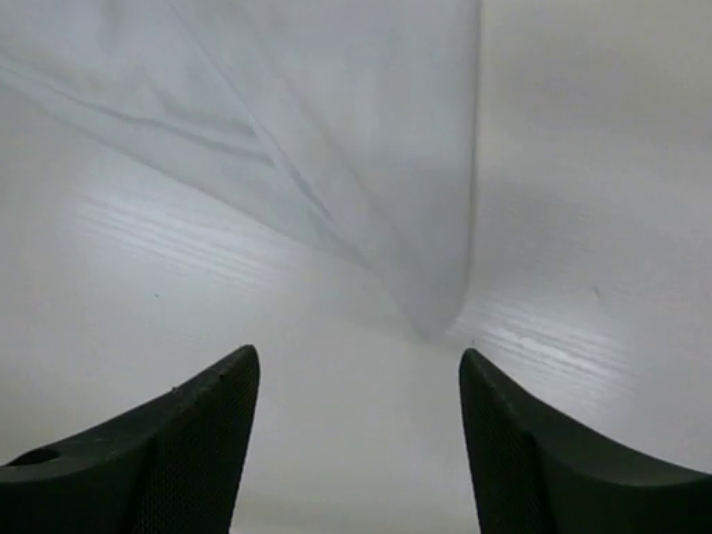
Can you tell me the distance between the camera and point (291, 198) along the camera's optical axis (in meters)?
0.275

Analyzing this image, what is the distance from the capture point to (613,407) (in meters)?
0.313

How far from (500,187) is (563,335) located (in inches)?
3.67

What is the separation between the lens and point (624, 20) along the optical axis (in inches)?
9.30

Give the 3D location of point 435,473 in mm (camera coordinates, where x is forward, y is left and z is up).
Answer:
(339, -50, -131)

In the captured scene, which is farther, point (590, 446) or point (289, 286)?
point (289, 286)

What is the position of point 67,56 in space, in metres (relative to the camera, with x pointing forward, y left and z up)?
(0.255, 0.131, 0.095)

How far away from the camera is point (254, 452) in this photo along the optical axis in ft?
1.115

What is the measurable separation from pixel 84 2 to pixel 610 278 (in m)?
0.283

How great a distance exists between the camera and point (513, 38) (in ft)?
0.792

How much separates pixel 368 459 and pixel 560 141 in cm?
21.6

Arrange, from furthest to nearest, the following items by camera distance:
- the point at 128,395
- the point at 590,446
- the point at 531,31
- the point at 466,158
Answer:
1. the point at 128,395
2. the point at 466,158
3. the point at 531,31
4. the point at 590,446

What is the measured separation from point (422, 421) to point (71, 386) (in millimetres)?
210

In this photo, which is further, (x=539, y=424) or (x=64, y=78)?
(x=64, y=78)

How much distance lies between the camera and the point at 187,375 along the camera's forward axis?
320mm

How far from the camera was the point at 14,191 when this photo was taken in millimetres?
282

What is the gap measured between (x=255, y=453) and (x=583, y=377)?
203 millimetres

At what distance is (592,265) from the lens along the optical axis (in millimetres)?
280

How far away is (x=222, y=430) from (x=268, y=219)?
175mm

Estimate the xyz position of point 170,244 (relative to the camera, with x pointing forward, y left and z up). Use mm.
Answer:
(288, 96, 11)

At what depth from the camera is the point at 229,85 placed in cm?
25.6

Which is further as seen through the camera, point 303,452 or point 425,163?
point 303,452

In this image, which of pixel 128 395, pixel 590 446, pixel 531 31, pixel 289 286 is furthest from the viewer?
pixel 128 395
